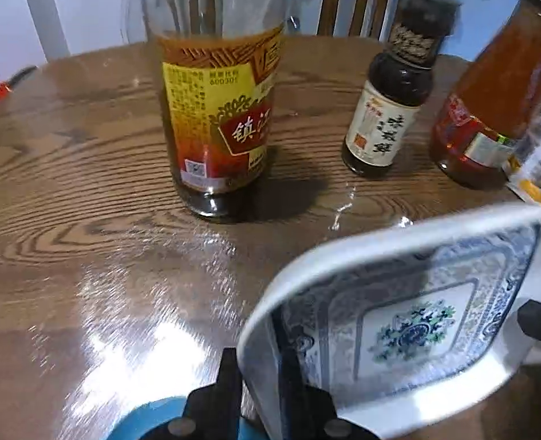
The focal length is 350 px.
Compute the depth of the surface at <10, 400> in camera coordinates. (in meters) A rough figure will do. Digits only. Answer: 0.16
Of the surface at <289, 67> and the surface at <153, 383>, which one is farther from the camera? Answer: surface at <289, 67>
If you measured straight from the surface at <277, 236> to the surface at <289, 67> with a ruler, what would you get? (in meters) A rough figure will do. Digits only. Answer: 0.22
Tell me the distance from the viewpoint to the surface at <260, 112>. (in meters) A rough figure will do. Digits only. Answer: 0.19
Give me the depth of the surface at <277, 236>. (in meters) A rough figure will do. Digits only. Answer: 0.25
